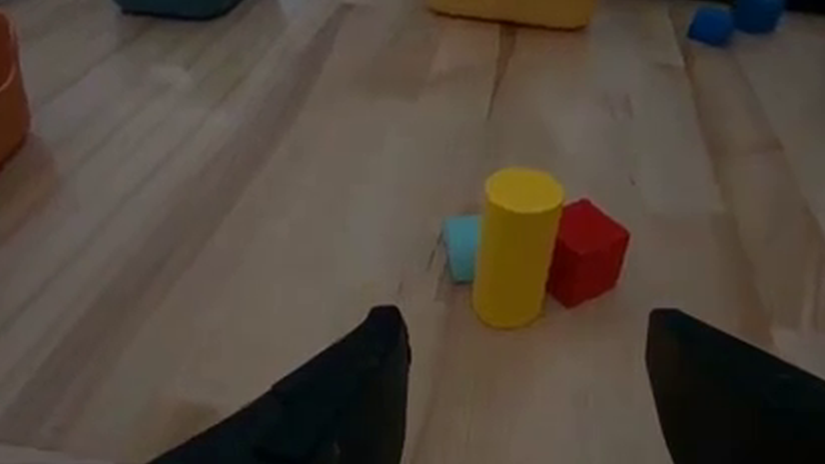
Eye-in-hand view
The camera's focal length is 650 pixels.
Q: In this gripper-camera view, which is closer to the fingertips: the yellow cylinder or the light-blue block seen at (462,247)?
A: The yellow cylinder
Q: For the light-blue block seen at (462,247) to reach the location of the red block seen at (586,251), what distances along the camera's left/right, up/down and forward/back are needed?
A: 49 mm right, 1 mm down and 21 mm back
